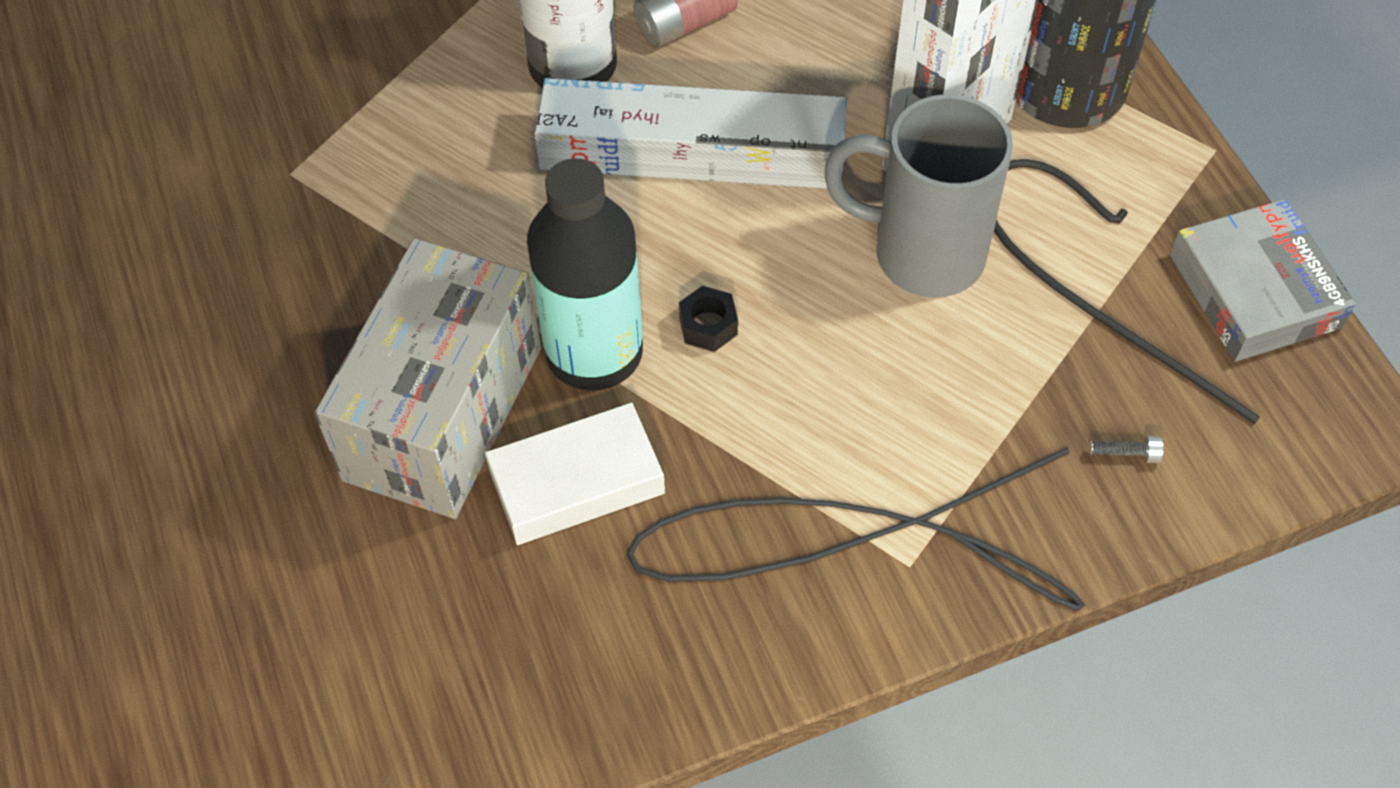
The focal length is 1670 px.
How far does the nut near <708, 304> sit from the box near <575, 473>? 14.2 centimeters
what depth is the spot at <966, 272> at 98.2 centimeters
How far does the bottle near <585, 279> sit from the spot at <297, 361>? 21.0 centimeters
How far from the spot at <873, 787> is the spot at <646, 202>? 91.3 centimeters
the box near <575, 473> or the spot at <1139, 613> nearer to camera The box near <575, 473>
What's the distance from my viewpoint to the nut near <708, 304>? 98.5 centimeters
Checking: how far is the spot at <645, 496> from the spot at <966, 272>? 23.5 centimeters
